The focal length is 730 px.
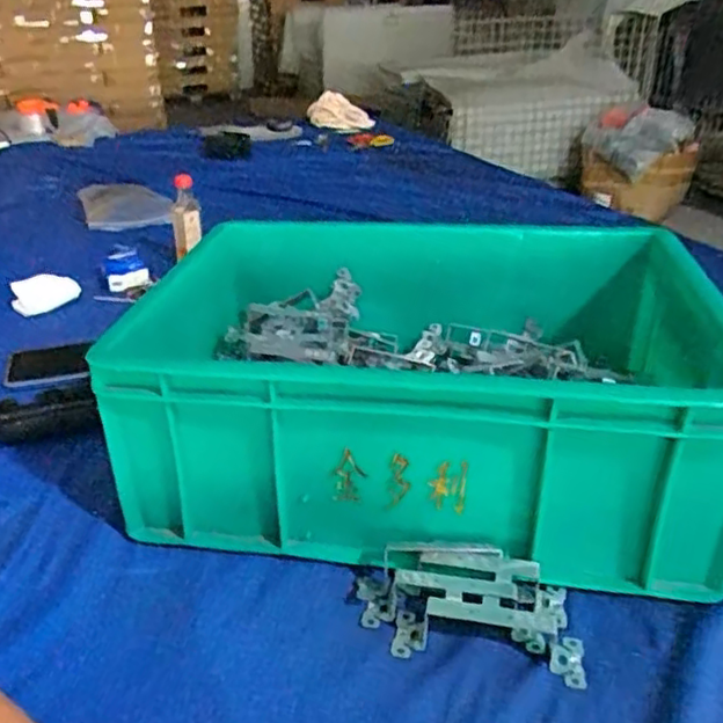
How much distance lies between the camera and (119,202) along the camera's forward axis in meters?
1.17

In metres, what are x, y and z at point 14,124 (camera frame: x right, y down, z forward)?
(-0.894, -0.611, 1.826)

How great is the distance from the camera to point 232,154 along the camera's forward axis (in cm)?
157.1

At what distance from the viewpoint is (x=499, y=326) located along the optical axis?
672 mm

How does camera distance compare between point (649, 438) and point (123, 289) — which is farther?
point (123, 289)

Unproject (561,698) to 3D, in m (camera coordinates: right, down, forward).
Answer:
(0.107, 0.182, 0.404)

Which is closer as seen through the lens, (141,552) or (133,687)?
(133,687)

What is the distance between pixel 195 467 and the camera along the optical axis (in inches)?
18.54

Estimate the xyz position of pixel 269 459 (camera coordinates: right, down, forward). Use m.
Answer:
(-0.058, 0.062, 0.456)

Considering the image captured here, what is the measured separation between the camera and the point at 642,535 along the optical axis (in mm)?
450

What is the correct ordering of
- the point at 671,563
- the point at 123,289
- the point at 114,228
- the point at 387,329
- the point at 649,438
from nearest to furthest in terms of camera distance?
the point at 649,438
the point at 671,563
the point at 387,329
the point at 123,289
the point at 114,228

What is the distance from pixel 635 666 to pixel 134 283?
69.3cm

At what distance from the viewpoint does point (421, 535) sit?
0.47 metres

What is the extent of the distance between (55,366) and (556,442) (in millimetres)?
490

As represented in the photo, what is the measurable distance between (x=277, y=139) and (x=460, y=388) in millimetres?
1366

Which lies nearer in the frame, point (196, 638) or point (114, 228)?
point (196, 638)

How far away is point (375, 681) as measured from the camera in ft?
1.38

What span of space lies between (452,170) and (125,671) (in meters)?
1.16

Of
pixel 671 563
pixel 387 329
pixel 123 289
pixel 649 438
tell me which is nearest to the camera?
pixel 649 438

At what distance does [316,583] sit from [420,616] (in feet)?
0.23

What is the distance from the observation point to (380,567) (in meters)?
0.48

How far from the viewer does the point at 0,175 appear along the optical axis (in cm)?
145.0

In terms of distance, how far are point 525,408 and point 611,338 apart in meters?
0.24
